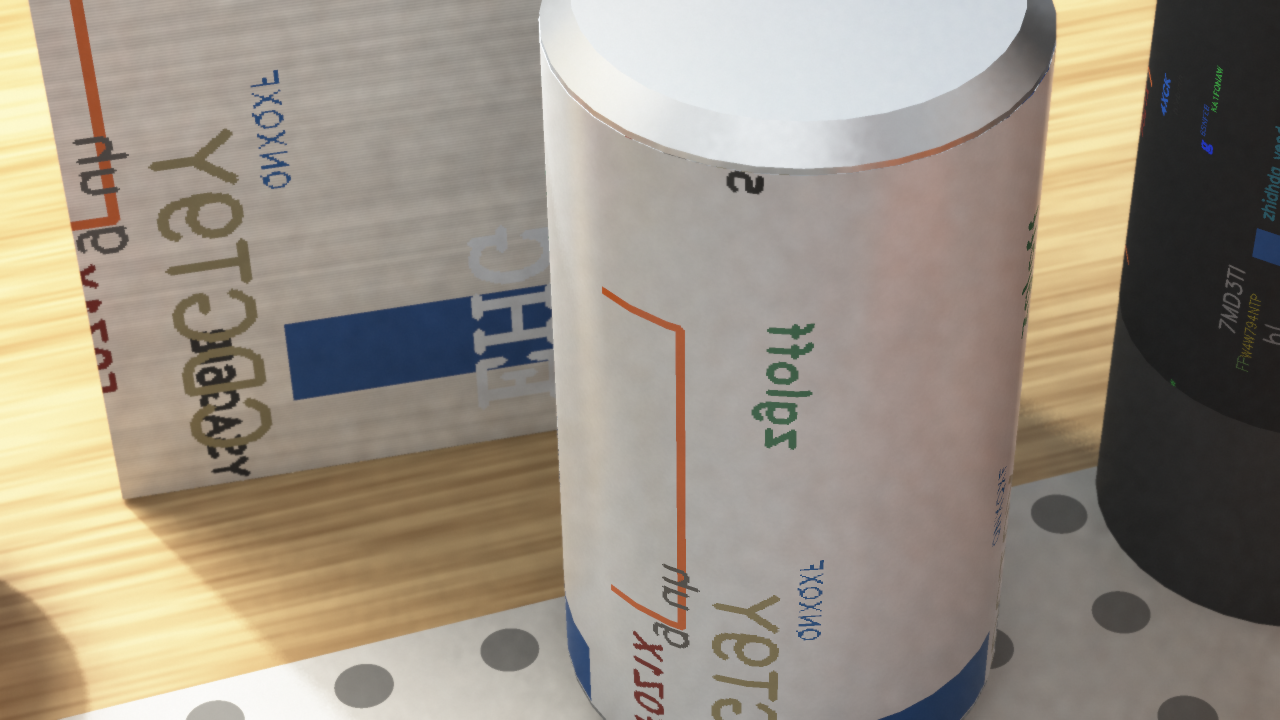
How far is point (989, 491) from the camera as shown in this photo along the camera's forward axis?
0.39 metres

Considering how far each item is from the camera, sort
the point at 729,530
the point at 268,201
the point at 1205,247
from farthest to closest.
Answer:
the point at 268,201, the point at 1205,247, the point at 729,530

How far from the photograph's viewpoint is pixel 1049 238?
51.0 cm

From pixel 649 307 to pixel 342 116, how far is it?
0.09 metres

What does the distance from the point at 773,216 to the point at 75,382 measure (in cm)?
18.7

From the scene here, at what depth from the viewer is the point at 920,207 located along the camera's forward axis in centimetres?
33.9

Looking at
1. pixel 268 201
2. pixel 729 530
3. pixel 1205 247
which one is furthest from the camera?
pixel 268 201

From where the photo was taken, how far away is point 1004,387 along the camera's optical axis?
0.38 meters

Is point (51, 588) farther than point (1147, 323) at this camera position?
Yes

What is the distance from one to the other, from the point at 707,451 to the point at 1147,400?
3.64 inches

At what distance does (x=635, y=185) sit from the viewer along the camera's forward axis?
1.123 ft

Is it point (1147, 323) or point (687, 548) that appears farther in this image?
point (1147, 323)

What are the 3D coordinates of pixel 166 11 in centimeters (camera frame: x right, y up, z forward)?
(-6.8, 5.0, 40.2)

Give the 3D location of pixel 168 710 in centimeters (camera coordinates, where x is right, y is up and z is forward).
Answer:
(-7.2, -5.4, 42.6)

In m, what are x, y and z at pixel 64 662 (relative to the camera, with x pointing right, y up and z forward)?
(-0.090, -0.047, 0.434)

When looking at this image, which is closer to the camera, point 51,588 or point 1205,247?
point 1205,247

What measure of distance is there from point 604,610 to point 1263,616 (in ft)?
0.35

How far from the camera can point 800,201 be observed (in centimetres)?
33.5

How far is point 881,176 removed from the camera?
0.33 meters

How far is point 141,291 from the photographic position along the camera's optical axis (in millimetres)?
433

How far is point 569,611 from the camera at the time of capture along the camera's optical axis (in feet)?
1.37

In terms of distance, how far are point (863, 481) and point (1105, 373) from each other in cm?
12.6

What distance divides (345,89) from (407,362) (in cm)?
5.6
